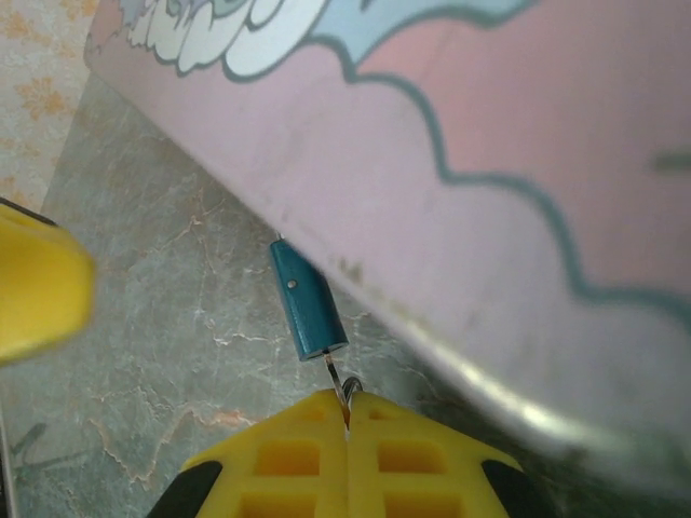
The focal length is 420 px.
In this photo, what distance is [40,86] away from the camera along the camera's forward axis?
21.76 inches

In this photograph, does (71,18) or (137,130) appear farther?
(71,18)

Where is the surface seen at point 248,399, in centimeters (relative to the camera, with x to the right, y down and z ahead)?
(-3.6, 5.2, 15.2)

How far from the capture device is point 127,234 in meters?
0.285

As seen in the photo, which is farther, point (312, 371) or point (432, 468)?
point (312, 371)

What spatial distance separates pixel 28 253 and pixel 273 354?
0.265ft

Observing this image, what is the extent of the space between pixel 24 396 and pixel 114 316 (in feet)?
0.633

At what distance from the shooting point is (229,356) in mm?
167

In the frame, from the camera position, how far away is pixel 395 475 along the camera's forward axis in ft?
0.199

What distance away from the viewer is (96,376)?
0.855 feet

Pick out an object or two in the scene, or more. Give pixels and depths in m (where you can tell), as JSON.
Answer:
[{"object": "padlock", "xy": [307, 302], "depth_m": 0.087}, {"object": "tin", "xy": [486, 162]}, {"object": "table", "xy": [162, 357], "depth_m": 0.206}, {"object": "key", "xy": [342, 391]}]

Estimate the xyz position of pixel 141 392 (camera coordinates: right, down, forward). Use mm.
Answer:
(-105, 69, 212)

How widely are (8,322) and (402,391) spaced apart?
3.55 inches

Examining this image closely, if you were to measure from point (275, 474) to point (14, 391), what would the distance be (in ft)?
1.496

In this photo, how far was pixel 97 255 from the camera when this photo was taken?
320mm

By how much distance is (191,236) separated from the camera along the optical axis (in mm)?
216

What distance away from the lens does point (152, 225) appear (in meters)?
0.258

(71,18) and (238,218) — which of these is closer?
(238,218)
